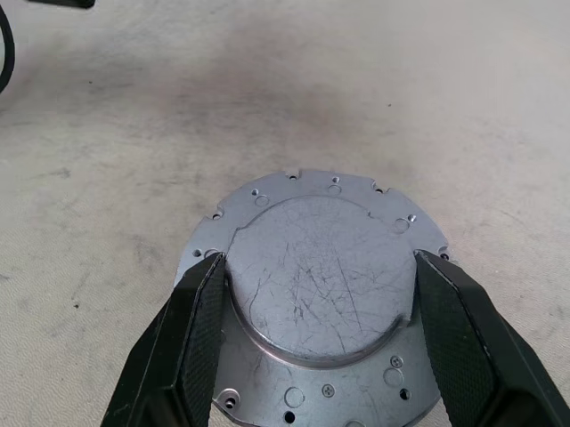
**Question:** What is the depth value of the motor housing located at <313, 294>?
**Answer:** Estimated at 8.5 centimetres.

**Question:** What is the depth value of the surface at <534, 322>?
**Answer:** Estimated at 9.9 centimetres.

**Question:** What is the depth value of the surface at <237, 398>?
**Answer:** Estimated at 7.6 centimetres.

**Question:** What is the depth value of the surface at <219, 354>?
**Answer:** Estimated at 8.1 centimetres.

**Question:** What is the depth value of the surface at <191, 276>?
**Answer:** Estimated at 7.8 centimetres.

